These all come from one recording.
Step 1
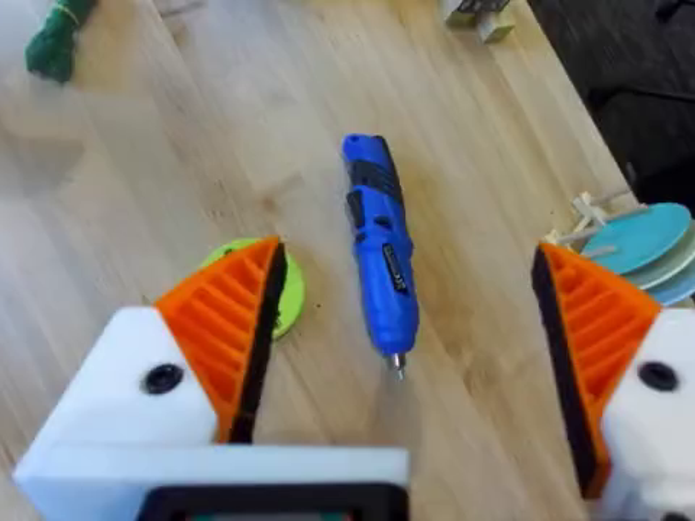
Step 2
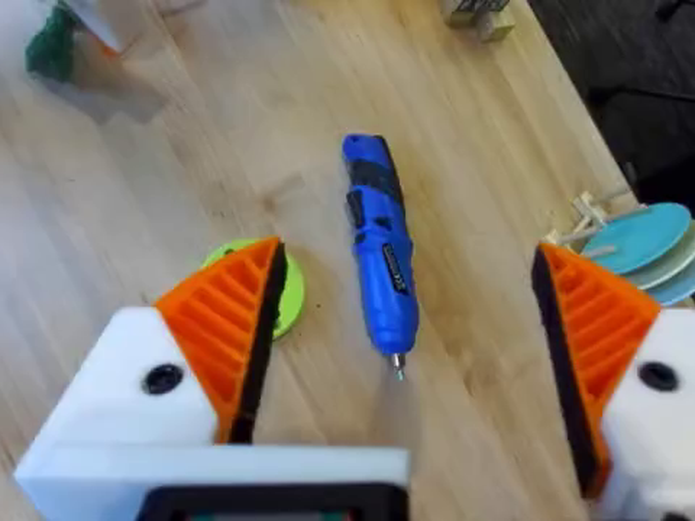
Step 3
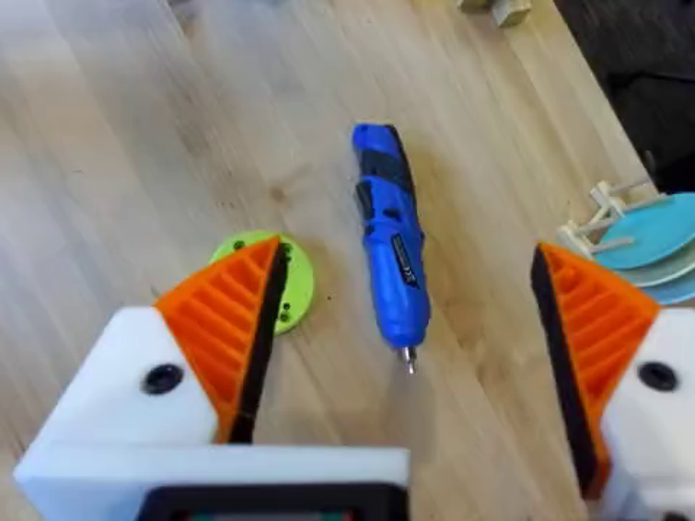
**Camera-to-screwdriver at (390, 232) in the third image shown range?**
45.8 cm.

